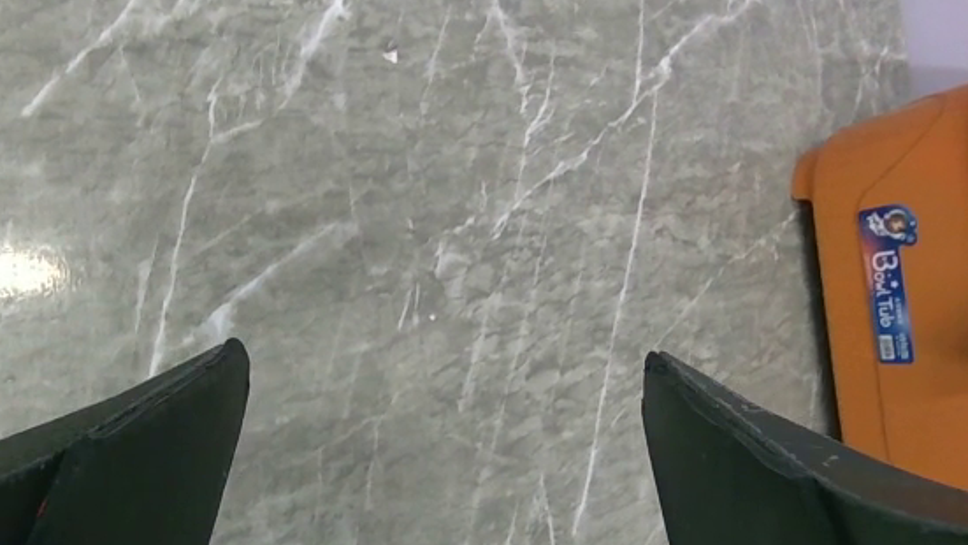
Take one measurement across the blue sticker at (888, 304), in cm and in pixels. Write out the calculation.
Physical size ≈ 12.0 cm
Opposite edges: (888, 206), (888, 363)
Size in pixels = 363 − 206 = 157 px
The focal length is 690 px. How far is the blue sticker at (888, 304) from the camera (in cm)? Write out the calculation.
Distance from the camera = focal length × physical size / size in pixels = 690 × 12.0 / 157 = 52.7 cm
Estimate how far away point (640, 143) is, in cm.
51.2
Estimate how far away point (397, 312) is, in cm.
40.2
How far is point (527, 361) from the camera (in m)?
0.444
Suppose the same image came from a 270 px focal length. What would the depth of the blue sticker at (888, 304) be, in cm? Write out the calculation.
Distance from the camera = focal length × physical size / size in pixels = 270 × 12.0 / 157 = 20.6 cm
